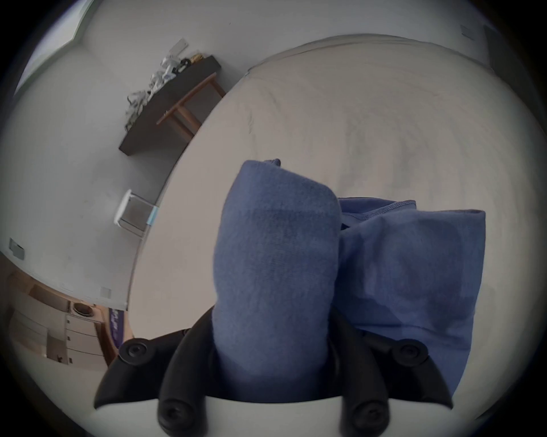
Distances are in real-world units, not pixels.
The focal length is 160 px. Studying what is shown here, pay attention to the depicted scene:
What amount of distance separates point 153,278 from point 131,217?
1.39 m

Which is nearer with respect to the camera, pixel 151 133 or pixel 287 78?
pixel 287 78

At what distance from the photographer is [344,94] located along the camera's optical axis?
0.704 feet

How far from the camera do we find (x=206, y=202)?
0.23m

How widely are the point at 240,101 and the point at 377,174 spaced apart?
1.480 feet

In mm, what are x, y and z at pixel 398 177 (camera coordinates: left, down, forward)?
(-123, -41, 125)

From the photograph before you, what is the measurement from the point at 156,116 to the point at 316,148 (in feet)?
3.44

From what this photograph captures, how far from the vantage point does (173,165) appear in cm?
149.7

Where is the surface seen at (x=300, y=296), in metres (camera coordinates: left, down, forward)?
(-0.009, 0.027, 0.053)

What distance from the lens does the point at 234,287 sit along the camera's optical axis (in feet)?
0.18

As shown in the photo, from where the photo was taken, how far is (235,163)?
0.24m

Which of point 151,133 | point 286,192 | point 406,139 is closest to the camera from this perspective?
point 286,192

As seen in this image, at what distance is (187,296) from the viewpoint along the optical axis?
0.579 feet

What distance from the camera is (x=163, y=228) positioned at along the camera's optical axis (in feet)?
0.89

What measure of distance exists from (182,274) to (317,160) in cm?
23.2

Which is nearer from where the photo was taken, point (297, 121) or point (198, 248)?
point (198, 248)

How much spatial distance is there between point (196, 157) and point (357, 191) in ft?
1.14

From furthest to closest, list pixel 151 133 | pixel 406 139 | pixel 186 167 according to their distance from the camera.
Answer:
1. pixel 151 133
2. pixel 186 167
3. pixel 406 139

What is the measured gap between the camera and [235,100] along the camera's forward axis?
0.43 meters

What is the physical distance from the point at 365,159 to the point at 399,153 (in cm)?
4.2

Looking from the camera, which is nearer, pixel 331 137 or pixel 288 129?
pixel 331 137

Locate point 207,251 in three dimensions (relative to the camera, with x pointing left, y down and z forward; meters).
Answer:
(0.084, 0.041, 0.191)

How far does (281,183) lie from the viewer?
0.06 meters
